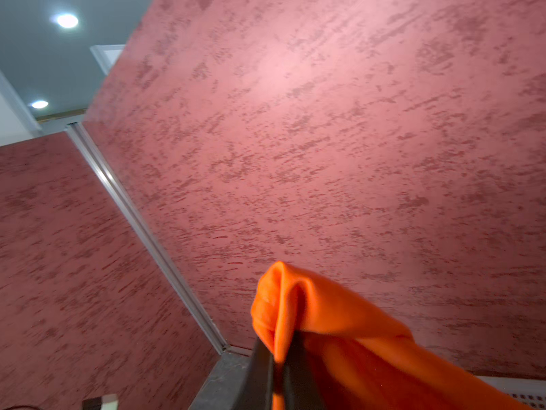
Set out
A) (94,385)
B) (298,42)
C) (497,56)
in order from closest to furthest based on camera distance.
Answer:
1. (497,56)
2. (298,42)
3. (94,385)

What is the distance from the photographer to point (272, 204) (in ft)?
1.64

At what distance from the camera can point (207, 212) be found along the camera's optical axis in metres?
0.62

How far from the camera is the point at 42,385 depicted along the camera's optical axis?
0.60m

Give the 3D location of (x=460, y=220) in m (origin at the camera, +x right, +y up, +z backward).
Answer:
(0.284, -0.021, -0.346)

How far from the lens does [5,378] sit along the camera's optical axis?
558mm

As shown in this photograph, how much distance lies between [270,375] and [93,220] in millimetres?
888

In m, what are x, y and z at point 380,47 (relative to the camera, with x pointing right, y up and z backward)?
(0.139, 0.191, -0.292)

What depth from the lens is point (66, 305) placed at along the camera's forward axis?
660mm

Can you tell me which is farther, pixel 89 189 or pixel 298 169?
pixel 89 189

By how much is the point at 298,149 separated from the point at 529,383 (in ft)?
1.77

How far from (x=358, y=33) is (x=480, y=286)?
0.42 m

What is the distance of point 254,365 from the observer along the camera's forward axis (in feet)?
0.23

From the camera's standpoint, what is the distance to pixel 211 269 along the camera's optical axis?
766 mm

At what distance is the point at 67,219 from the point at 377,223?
850mm

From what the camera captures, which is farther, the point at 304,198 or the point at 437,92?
the point at 304,198

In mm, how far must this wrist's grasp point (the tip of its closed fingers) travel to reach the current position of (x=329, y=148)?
333

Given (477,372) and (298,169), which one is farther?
(477,372)

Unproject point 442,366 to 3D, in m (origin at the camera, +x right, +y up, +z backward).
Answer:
(0.058, -0.051, -0.079)

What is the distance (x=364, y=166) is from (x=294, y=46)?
0.665 feet

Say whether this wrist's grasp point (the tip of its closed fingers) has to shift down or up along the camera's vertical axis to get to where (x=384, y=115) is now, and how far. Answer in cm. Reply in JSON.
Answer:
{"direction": "up", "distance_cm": 16.9}

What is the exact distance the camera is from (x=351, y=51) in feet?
1.01

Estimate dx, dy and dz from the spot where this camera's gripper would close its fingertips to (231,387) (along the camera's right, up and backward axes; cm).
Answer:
(-14.0, -53.2, -70.0)

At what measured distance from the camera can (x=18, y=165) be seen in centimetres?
63.1

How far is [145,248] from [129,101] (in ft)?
1.62

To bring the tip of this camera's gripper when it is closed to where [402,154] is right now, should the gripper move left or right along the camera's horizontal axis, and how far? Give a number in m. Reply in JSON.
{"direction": "right", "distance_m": 0.193}

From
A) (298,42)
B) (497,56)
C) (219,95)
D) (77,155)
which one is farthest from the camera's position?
(77,155)
